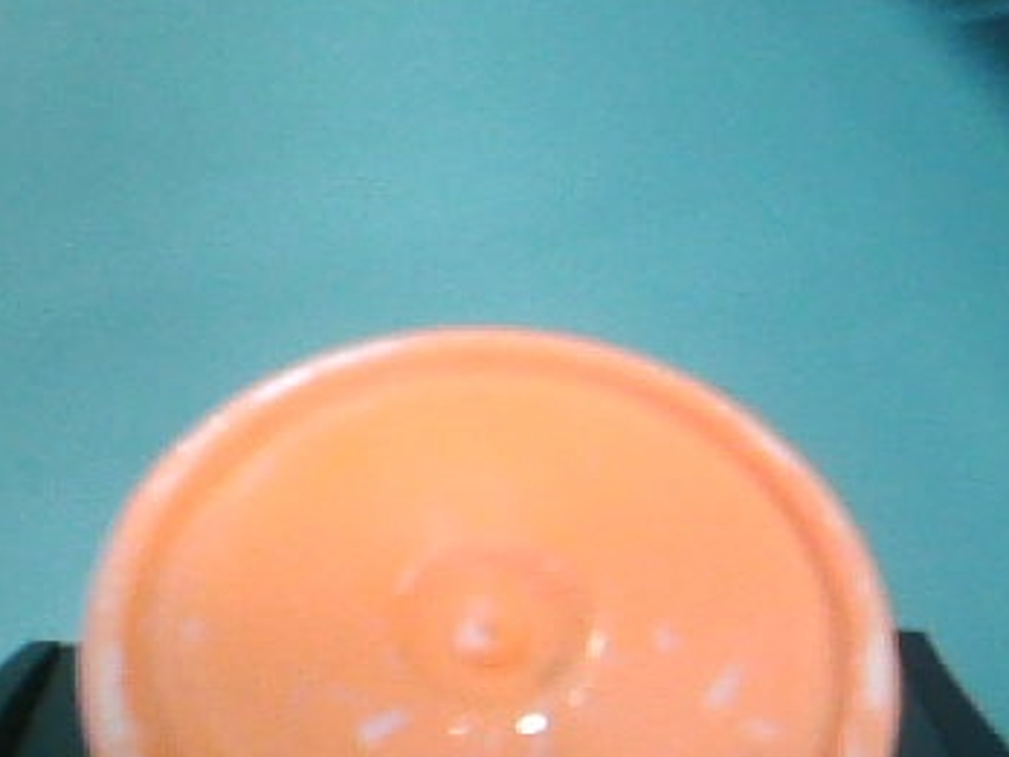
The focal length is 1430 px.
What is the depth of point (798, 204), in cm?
171.8
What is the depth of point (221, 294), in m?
1.58
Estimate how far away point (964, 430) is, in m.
1.49
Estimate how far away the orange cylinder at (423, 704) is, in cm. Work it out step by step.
Physical size: about 5.0 cm
Edges: (82, 704), (900, 704)
Size in the image = 900 - 82 = 818 px
Depth = focal length * physical size / size in the image = 1430 * 5.0 / 818 = 8.7 cm
